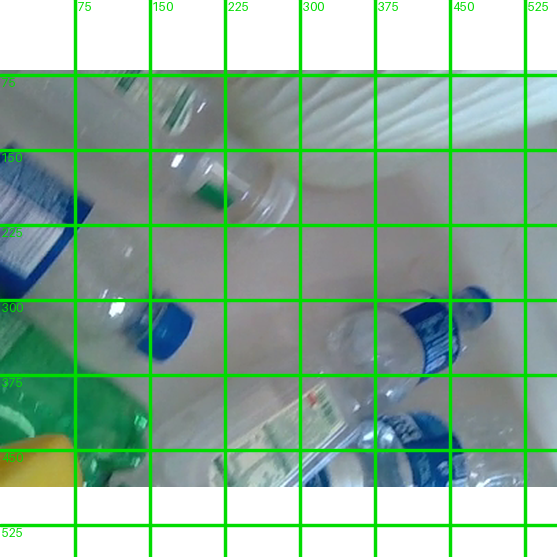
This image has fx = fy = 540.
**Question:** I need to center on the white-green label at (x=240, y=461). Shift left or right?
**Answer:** Left.

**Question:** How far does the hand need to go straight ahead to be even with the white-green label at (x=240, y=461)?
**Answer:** Approx. 11.0 centimeters.

